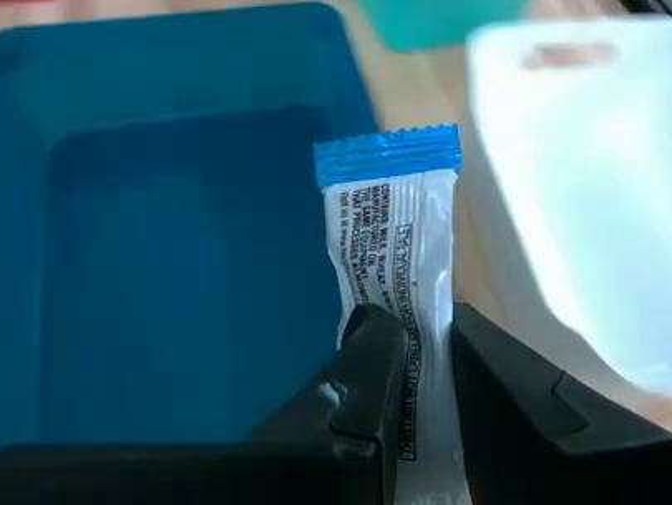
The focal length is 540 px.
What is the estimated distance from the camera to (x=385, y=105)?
13.87 inches

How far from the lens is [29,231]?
0.930 feet

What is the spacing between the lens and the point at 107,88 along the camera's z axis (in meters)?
0.317

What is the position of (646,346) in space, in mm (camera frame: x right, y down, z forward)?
(158, 48, 262)

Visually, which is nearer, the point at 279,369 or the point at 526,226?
the point at 526,226

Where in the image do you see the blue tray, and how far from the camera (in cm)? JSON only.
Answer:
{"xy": [5, 263], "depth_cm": 25.5}

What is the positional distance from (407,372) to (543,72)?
250mm

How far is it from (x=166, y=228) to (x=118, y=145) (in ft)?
0.225

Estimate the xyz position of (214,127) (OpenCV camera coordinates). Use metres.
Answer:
(-0.073, -0.077, 0.338)

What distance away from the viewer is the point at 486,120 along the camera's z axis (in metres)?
0.266

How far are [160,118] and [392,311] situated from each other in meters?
0.274

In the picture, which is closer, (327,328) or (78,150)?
(327,328)

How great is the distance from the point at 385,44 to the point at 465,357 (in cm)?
33.5

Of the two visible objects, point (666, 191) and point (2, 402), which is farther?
point (666, 191)

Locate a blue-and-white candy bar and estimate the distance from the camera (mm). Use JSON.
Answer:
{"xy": [397, 271], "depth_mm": 111}

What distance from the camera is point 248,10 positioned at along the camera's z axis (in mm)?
296

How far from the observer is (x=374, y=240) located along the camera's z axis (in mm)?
112

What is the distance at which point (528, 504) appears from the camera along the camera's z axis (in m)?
0.063

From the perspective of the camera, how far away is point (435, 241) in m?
0.107
